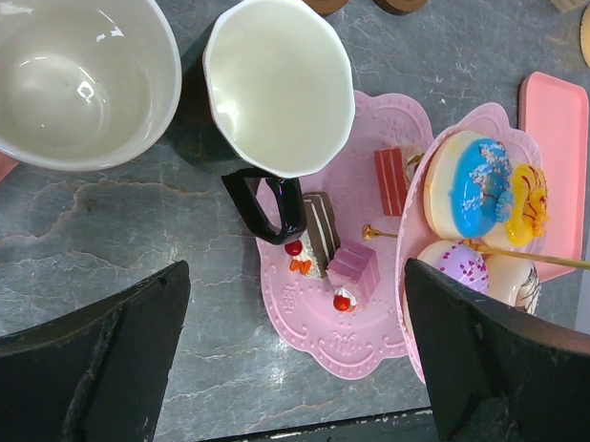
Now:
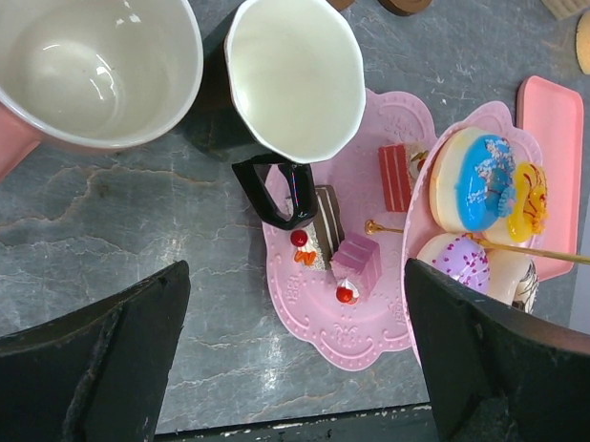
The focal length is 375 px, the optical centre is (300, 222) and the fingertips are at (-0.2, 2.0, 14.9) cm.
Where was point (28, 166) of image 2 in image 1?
[11, 183]
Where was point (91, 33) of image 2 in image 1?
[72, 47]
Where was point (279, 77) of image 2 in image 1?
[267, 85]
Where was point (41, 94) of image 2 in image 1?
[23, 110]
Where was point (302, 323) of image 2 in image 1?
[299, 332]
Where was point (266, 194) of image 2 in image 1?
[257, 206]
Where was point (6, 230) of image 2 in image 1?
out of view
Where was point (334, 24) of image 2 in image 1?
[319, 30]
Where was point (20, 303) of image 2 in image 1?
[7, 321]
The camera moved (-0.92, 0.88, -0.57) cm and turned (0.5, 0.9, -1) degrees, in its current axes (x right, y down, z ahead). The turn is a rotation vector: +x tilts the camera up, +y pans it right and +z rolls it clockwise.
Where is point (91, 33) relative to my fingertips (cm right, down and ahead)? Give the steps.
Same point in image 1: (72, 47)
Lens distortion: small
Without the rotation = (72, 47) rotated by (-0.5, -0.9, 1) degrees = (68, 45)
Shift in x = 68 - 91 = -23 px
Pixels from centre = 68 - 300 = -232 px
Depth = (focal length * move right - pixels from centre * move ahead) / shift = (375 * (-0.92) - (-232) * (-0.57)) / (-23) = (-345 - 132.24) / (-23) = -477.24 / (-23) = 20.7 cm
Right of the camera ≈ -11.7 cm
Down from the camera ≈ -10.6 cm
Offset = (right, down, depth) - fingertips = (-11.7, -10.6, 20.7) - (-0.2, 2.0, 14.9) = (-11.5, -12.6, 5.8) cm
Between the fingers? no
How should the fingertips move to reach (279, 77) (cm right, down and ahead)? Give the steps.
Same point in image 1: (267, 85)
Lens distortion: small
Without the rotation = (267, 85) rotated by (-0.5, -0.9, 1) degrees = (264, 88)
Shift in x = 264 - 279 = -15 px
Pixels from centre = 264 - 300 = -36 px
Depth = (focal length * move right - pixels from centre * move ahead) / shift = (375 * (-0.92) - (-36) * (-0.57)) / (-15) = (-345 - 20.52) / (-15) = -365.52 / (-15) = 24.4 cm
Right of the camera = (x - centre x) * depth / focal length = (279 - 300) * 24.4 / 375 = -1.4 cm
Down from the camera = (y - centre y) * depth / focal length = (77 - 222) * 24.4 / 375 = -9.4 cm
Offset = (right, down, depth) - fingertips = (-1.4, -9.4, 24.4) - (-0.2, 2.0, 14.9) = (-1.2, -11.4, 9.5) cm
Between the fingers? no
